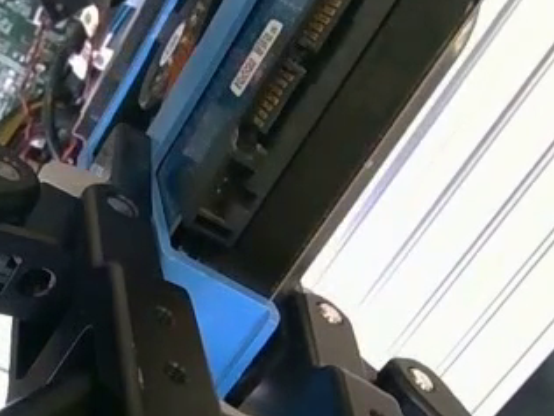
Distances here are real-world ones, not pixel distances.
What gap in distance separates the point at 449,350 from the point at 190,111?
40.3 centimetres

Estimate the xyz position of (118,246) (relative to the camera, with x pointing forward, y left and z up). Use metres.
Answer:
(0.099, 0.023, -0.006)

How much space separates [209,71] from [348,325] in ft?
0.192

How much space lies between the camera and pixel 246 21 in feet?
0.464

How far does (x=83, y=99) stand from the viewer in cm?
33.3

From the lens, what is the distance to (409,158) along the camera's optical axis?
17.75 inches

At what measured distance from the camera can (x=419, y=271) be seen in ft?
1.571

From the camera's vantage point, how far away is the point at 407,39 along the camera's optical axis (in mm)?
119

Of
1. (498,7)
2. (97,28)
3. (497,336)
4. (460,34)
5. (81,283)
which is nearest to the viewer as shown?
(81,283)

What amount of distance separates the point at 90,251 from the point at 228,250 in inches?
1.35

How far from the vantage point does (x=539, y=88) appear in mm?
446

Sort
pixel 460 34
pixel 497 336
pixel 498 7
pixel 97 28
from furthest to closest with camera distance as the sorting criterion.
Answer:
1. pixel 497 336
2. pixel 498 7
3. pixel 97 28
4. pixel 460 34

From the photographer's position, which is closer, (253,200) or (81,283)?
(81,283)

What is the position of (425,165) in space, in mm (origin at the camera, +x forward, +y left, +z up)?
(454, -91, 26)

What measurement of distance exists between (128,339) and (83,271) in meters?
0.020

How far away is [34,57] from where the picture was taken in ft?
1.226

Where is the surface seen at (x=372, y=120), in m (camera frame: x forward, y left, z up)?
(0.122, -0.016, 0.015)

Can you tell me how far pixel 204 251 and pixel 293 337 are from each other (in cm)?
2.2

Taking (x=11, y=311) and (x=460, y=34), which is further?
(x=460, y=34)

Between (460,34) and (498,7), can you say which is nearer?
(460,34)

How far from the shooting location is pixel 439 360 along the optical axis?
506mm

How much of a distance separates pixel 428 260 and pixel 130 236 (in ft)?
1.290

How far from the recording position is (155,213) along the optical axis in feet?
0.412
